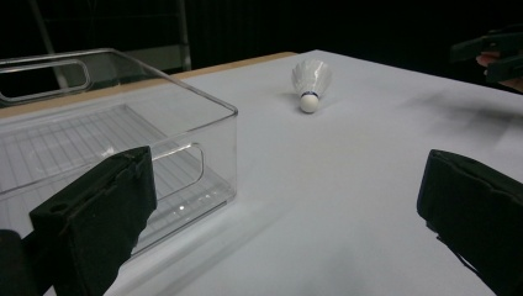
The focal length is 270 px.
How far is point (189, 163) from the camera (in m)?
0.255
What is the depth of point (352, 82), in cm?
50.1
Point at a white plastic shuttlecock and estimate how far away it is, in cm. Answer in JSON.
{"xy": [311, 70], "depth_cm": 38.9}
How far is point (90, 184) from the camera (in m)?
0.066
